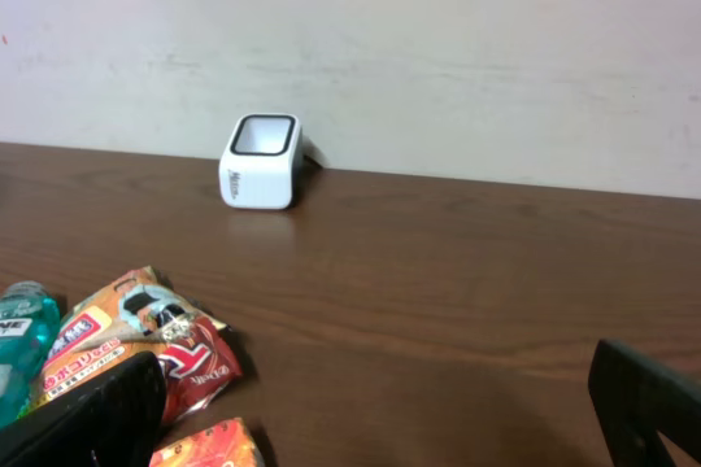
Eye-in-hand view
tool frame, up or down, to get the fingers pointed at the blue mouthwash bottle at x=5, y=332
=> down
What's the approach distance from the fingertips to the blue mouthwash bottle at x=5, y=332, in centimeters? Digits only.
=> 13.4
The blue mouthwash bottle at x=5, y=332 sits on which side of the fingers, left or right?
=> left
